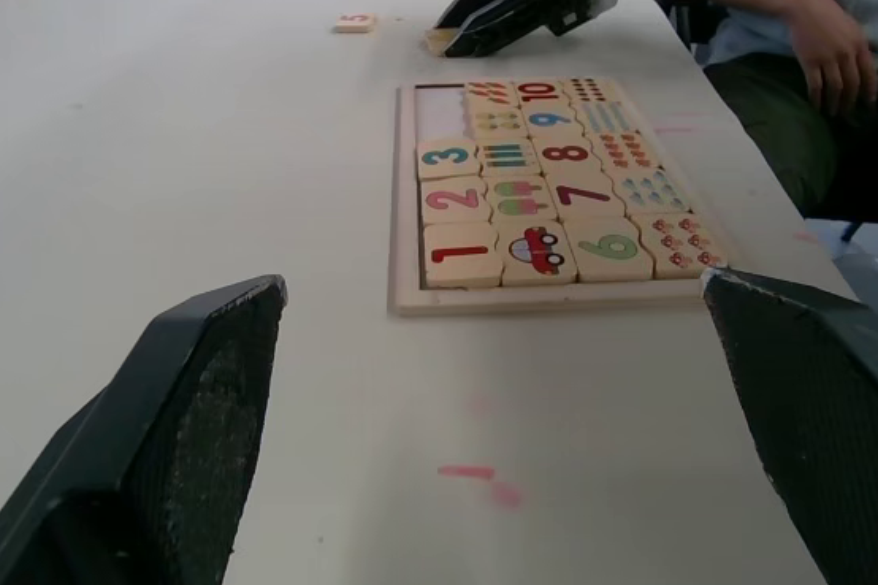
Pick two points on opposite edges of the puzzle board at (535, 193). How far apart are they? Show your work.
True size: about 13.1 cm
Endpoints: (393, 199), (690, 188)
Size in pixels = sqrt((690 - 393)^2 + (199 - 188)^2) = 297 px
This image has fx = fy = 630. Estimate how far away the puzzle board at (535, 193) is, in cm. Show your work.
Depth = focal length * true size / size in pixels = 630 * 13.1 / 297 = 27.8 cm
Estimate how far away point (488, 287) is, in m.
0.221
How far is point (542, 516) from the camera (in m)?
0.154
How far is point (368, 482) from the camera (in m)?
0.161
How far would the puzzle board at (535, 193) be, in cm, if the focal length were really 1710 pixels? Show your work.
Depth = focal length * true size / size in pixels = 1710 * 13.1 / 297 = 75.4 cm
